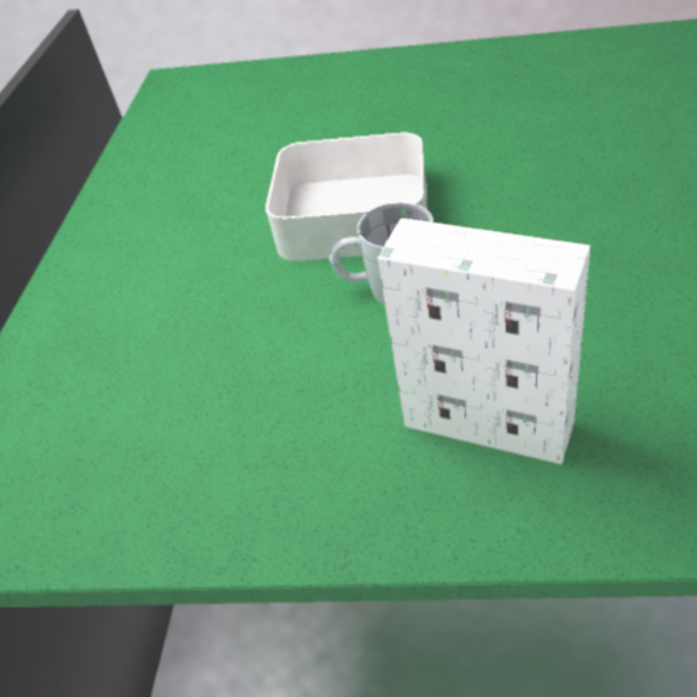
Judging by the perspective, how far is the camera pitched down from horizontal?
45°

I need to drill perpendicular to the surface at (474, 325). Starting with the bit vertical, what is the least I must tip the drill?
90°

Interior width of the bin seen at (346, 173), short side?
16.7 cm

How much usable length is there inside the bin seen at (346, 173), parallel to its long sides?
18.7 cm

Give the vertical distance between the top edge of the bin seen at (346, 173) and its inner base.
6.3 cm

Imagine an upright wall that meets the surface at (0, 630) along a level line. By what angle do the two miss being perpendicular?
90°

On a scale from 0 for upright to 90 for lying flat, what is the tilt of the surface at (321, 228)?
0°

